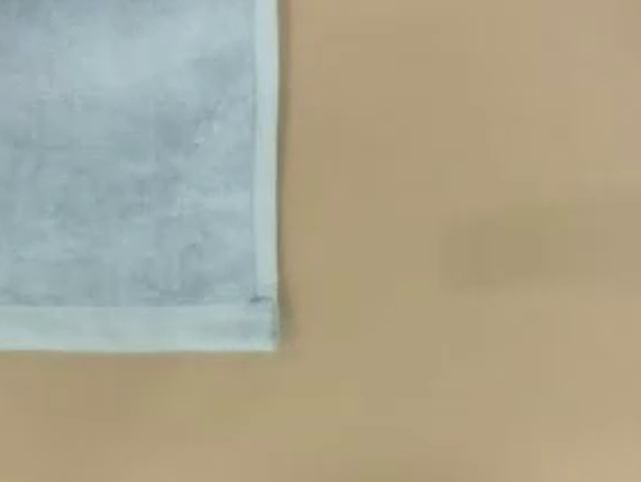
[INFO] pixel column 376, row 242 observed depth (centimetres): 28.4
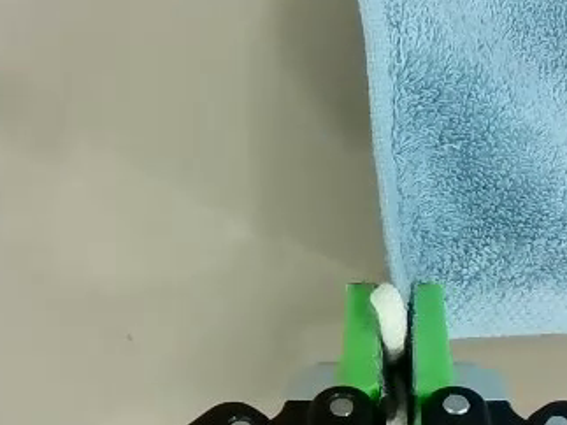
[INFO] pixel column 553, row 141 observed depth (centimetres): 16.2
